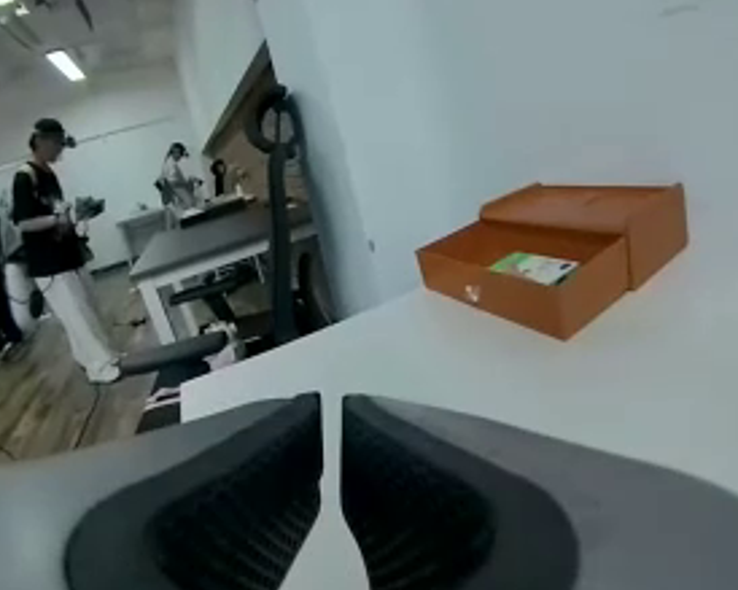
Does point (82, 413) lie beyond 360 cm of the camera?
nope
Out of point (548, 165) and point (157, 367), which one is the farther away?
point (157, 367)
How much distance separates the camera from point (165, 136)?
approx. 455.6 cm
